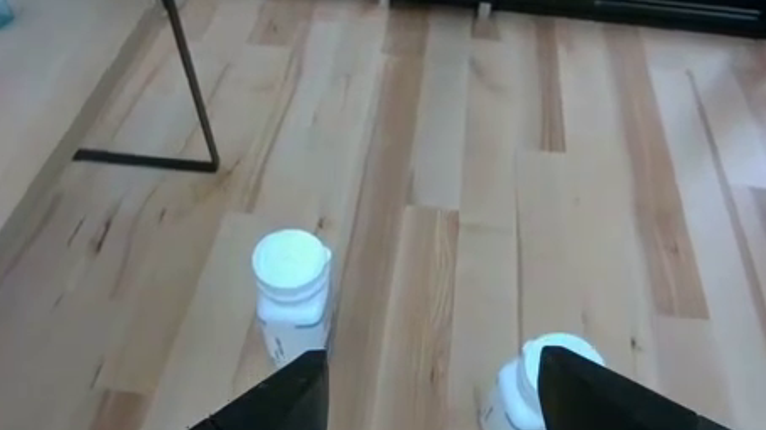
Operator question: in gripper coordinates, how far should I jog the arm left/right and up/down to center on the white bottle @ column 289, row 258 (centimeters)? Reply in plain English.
Aligning the claw with the white bottle @ column 289, row 258 in gripper coordinates takes 5.9 cm left and 3.2 cm down.
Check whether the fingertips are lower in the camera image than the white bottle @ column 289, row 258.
Yes.
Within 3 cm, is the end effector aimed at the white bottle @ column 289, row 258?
No.
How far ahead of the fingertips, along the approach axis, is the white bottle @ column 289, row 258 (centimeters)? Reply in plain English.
Along where the gripper points, the separation between its tips and the white bottle @ column 289, row 258 is 17.5 cm.
